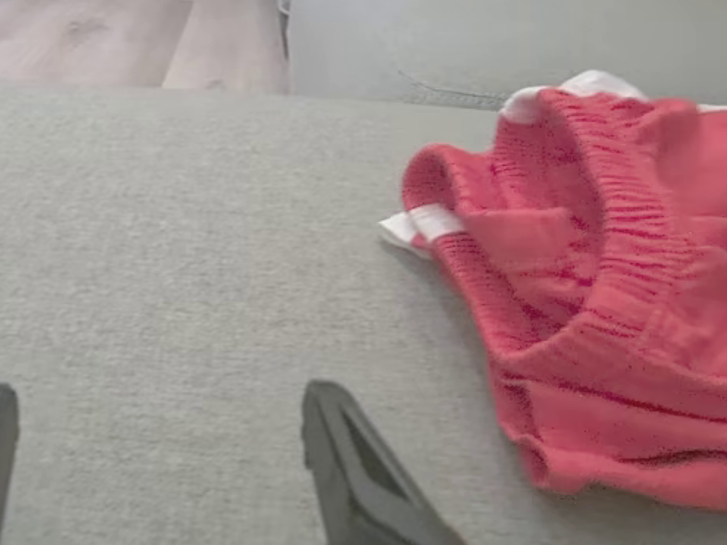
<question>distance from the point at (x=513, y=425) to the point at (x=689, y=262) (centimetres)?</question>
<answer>~5.7 cm</answer>
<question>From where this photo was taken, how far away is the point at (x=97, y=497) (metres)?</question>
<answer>~0.163 m</answer>
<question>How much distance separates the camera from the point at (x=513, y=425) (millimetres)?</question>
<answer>~204 mm</answer>
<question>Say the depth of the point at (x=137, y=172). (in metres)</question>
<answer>~0.303 m</answer>
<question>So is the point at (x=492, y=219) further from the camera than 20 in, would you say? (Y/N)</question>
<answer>N</answer>
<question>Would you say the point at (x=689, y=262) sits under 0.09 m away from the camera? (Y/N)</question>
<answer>N</answer>
